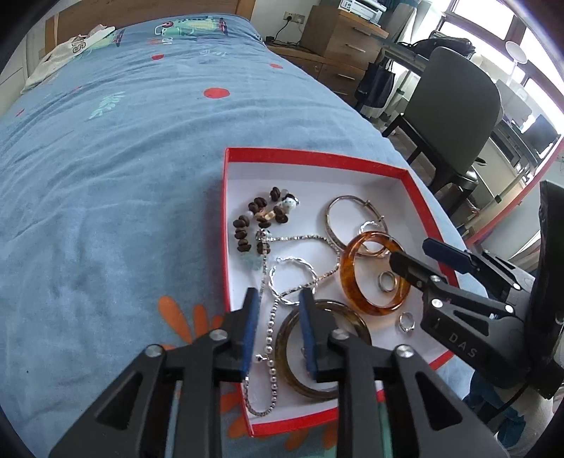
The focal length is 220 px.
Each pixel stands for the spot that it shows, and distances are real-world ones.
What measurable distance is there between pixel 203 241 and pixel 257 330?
7.6cm

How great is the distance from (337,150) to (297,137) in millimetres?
54

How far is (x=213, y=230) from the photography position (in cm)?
16.4

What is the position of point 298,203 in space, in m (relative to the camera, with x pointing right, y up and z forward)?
(0.017, 0.031, 0.197)

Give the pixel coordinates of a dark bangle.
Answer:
(356, 319)

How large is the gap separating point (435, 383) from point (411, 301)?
0.152m

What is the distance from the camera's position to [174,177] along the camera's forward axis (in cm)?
18.1

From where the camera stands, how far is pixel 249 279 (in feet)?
0.504

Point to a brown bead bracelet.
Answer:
[243, 229]

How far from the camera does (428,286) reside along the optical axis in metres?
0.113

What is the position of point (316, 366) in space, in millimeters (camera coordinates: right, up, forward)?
(13, -46, 67)

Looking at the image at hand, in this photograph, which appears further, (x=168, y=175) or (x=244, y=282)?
(x=168, y=175)

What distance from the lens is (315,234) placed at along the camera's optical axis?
187 millimetres

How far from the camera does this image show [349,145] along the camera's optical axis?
272mm

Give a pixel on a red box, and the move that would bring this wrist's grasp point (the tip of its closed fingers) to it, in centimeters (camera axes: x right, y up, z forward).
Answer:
[317,159], offset (3.6, 10.7, 6.0)

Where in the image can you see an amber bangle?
[347, 278]

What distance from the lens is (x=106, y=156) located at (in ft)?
0.566

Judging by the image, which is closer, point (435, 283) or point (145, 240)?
point (435, 283)

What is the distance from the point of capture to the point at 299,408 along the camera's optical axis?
113 mm

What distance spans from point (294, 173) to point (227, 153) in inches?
2.70
